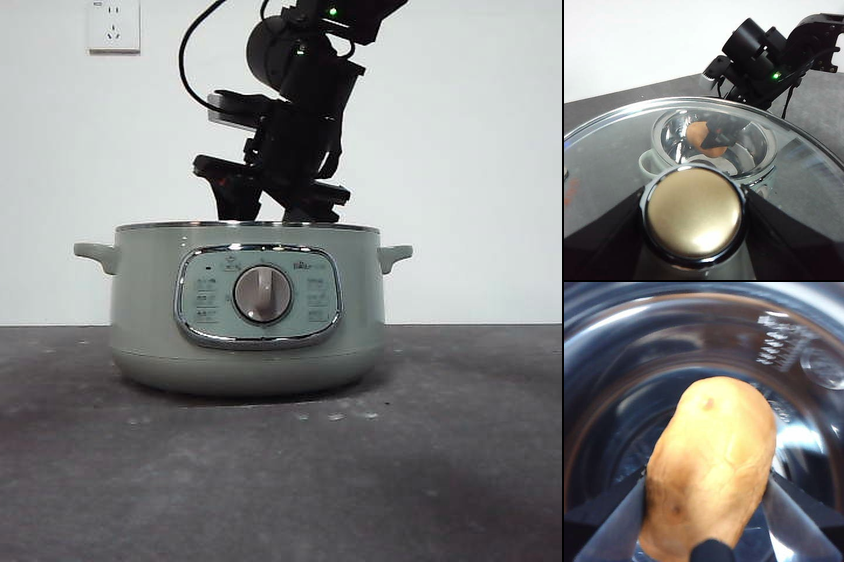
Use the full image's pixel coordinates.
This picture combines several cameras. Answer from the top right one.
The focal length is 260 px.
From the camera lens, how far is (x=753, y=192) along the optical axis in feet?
0.388

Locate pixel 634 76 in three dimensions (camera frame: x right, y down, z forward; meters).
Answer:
(-0.223, -0.205, 0.841)

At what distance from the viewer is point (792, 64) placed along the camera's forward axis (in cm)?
35.4

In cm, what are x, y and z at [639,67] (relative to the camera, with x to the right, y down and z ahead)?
(-20.4, -22.8, 83.2)

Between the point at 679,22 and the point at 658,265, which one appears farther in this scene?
the point at 679,22

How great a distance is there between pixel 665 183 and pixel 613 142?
99 millimetres

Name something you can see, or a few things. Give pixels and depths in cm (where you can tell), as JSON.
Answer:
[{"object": "lid", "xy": [607, 157], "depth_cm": 18.4}, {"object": "potato", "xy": [696, 132]}]

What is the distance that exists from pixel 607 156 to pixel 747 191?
0.109m

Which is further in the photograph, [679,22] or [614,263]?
[679,22]

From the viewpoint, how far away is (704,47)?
91.6 cm

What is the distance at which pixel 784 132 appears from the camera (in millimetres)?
195

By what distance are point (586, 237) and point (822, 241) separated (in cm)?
7.0

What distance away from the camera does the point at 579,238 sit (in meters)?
0.081

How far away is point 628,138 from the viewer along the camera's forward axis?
0.635 feet

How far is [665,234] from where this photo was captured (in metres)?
0.093

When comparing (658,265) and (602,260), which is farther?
(658,265)

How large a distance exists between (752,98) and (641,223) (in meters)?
0.321

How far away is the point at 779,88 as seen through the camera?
377 millimetres
